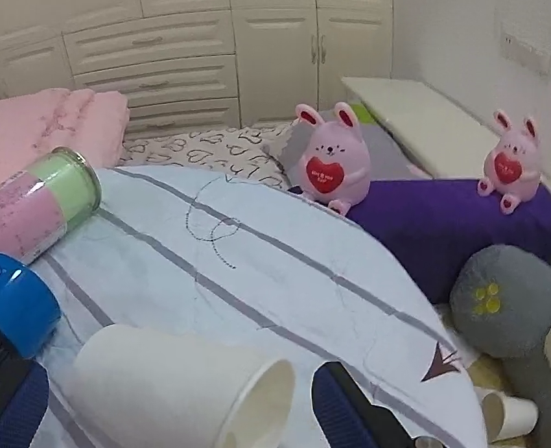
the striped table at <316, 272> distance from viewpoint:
28 cm
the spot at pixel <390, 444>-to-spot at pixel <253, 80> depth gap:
178 cm
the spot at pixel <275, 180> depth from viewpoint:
122 cm
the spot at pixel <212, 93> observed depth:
186 cm
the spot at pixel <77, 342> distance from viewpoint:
22 cm
